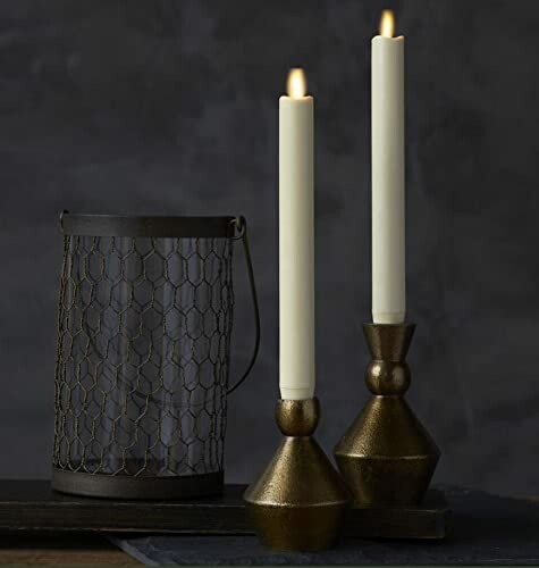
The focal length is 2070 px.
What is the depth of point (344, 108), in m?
1.846
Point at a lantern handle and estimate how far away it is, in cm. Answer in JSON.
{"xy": [254, 295], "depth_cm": 151.2}
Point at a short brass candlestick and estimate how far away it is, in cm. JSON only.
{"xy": [387, 428], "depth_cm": 145.7}
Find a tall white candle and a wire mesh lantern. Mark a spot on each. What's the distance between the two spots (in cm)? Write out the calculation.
Tall white candle: at (295, 242), depth: about 139.4 cm
Wire mesh lantern: at (145, 353), depth: about 149.0 cm
Difference in the image plane: about 13.2 cm
Depth difference = 149.0 - 139.4 = 9.6 cm
Total distance = sqrt(difference in the image plane^2 + depth difference^2) = sqrt(13.2^2 + 9.6^2) = 16.3 cm
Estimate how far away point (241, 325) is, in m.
1.854
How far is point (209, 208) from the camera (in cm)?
184.7
